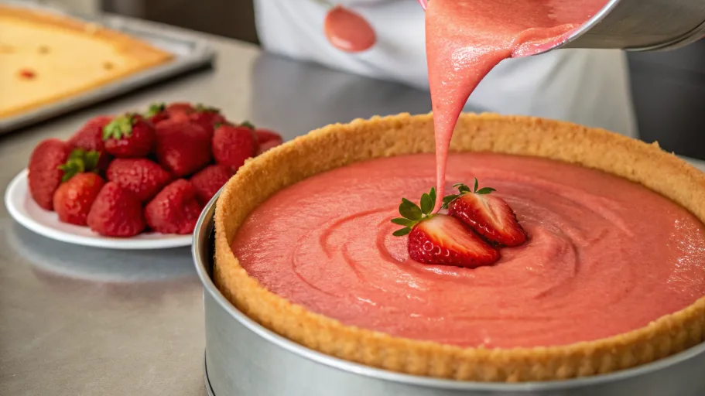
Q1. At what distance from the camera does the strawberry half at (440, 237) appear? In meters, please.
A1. around 0.681 meters

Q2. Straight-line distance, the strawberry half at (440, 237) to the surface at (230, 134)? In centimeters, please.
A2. around 23.0 centimeters

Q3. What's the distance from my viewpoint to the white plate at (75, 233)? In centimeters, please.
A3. around 82.7 centimeters

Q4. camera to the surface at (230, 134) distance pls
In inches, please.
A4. around 34.2 inches

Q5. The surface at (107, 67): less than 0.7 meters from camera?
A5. no

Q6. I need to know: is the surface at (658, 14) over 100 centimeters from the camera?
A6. no

